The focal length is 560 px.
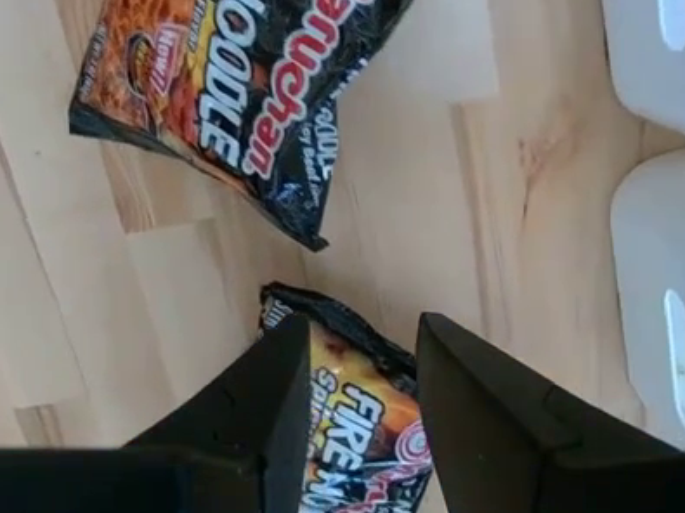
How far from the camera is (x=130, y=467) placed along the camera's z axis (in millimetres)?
35

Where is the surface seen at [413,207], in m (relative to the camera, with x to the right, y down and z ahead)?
(0.031, -0.022, 0.254)

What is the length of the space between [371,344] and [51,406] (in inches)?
6.96

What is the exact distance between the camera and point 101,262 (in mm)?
262

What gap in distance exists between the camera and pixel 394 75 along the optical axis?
236 millimetres

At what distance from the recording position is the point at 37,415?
0.950 feet

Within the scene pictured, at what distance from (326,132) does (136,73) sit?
0.082 meters

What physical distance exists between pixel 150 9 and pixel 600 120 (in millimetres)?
188

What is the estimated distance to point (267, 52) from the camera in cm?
17.7

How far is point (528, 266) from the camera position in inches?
10.33

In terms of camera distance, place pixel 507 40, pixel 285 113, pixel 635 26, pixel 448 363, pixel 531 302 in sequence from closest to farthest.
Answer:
1. pixel 448 363
2. pixel 285 113
3. pixel 635 26
4. pixel 507 40
5. pixel 531 302

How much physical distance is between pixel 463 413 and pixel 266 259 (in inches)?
7.49

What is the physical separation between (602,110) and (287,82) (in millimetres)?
143

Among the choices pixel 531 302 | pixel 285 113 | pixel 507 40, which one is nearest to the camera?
pixel 285 113

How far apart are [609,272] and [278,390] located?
23.1 centimetres

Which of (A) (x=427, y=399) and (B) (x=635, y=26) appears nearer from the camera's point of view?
(A) (x=427, y=399)

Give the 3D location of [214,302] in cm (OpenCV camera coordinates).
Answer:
(-6.2, 2.2, 26.9)

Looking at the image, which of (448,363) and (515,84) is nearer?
(448,363)

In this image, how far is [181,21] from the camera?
192 mm

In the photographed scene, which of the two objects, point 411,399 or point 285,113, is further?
point 411,399

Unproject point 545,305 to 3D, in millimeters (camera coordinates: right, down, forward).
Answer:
(95, 23, 269)

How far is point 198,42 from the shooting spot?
0.622 ft

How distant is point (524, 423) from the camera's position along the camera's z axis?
0.215ft
